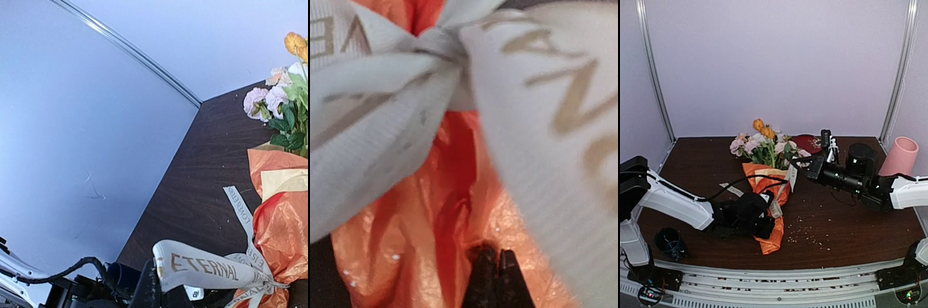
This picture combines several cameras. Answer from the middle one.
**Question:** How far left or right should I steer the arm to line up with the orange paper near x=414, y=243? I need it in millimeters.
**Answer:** 25mm left

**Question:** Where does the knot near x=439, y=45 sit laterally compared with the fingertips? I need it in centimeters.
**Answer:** 1.4cm left

